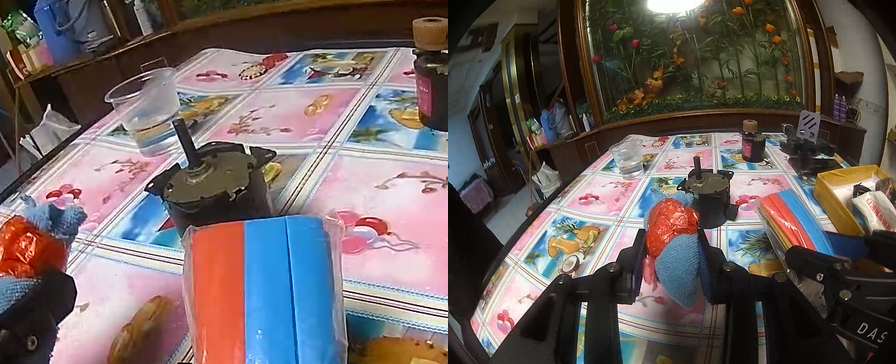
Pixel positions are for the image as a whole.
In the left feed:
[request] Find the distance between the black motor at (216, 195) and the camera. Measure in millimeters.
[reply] 213 mm
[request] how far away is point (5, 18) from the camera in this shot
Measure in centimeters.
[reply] 190.1 cm
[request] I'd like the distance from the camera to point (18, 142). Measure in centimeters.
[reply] 211.7 cm
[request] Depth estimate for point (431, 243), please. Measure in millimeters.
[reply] 214 mm
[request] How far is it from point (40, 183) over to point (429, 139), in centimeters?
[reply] 40.5 cm
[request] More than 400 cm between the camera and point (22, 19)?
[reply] No
